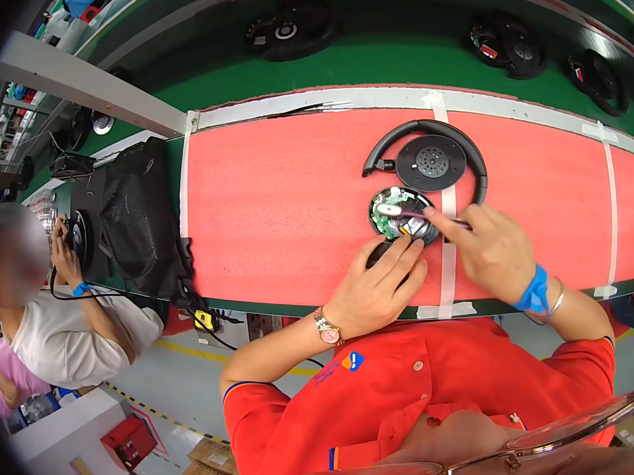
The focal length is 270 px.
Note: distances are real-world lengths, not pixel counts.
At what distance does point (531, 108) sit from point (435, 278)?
0.319 meters

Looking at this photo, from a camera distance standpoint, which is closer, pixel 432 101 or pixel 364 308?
pixel 364 308

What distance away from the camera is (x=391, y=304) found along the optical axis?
26.9 centimetres

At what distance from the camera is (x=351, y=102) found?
1.119 ft

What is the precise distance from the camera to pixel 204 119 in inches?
15.83

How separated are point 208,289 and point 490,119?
19.77 inches

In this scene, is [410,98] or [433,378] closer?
[433,378]

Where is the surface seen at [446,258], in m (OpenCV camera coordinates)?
(0.167, 0.028, 0.313)

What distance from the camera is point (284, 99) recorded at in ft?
1.203

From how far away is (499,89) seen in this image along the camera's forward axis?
0.292 m

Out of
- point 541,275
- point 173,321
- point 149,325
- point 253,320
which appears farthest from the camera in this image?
point 173,321

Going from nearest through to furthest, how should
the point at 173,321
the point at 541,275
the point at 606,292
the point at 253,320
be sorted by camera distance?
the point at 541,275
the point at 606,292
the point at 253,320
the point at 173,321

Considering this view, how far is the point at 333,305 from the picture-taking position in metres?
0.310

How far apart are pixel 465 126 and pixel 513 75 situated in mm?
157

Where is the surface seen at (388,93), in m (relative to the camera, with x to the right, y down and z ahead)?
(0.096, -0.209, 0.329)

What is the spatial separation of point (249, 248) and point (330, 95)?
0.823 feet

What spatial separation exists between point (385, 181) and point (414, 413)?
0.269m

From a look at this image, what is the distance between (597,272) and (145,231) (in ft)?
2.473

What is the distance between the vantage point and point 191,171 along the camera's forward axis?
1.304ft

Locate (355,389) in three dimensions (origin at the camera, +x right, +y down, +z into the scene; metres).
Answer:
(0.034, 0.158, 0.239)

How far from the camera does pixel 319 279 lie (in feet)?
1.160

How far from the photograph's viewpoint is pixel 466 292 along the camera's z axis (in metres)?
0.311
